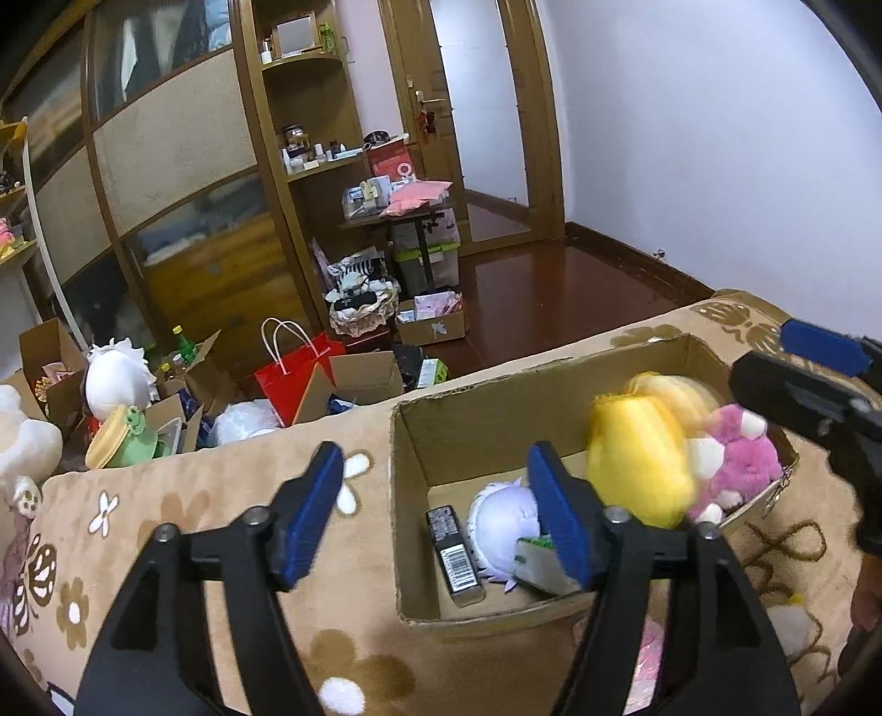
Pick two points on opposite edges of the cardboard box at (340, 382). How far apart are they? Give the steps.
Real size ≈ 21.8 cm
Edges: (304, 393), (397, 367)
Size in the image = √((397 - 304)² + (393 - 367)²) = 97 px
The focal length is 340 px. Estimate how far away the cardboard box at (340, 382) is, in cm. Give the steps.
Distance from the camera = focal length × real size / size in the image = 340 × 21.8 / 97 = 76.4 cm
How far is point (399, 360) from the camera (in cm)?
103.0
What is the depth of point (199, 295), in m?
1.095
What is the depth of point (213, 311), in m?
1.144
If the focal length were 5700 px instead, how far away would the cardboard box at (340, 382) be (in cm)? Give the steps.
Distance from the camera = focal length × real size / size in the image = 5700 × 21.8 / 97 = 1281.0 cm
